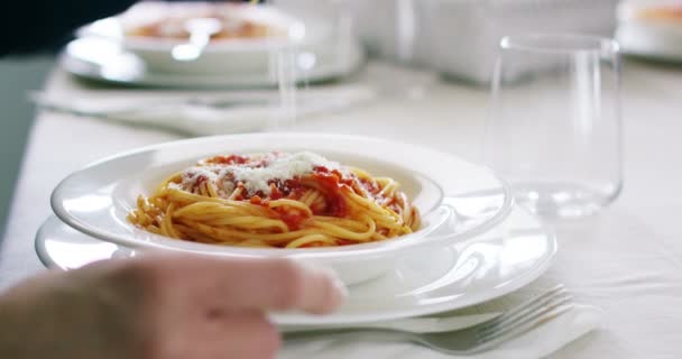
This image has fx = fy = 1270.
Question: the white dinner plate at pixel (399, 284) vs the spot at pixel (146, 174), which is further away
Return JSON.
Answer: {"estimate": "spot at pixel (146, 174)"}

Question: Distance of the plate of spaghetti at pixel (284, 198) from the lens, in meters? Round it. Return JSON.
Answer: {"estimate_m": 0.71}

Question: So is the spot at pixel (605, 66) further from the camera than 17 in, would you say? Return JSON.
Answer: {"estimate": true}

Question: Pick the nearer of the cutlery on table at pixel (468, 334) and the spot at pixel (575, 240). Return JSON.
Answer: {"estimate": "cutlery on table at pixel (468, 334)"}

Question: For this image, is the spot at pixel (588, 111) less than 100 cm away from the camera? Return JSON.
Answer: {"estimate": true}

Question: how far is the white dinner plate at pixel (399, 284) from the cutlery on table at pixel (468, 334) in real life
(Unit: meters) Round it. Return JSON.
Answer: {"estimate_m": 0.05}

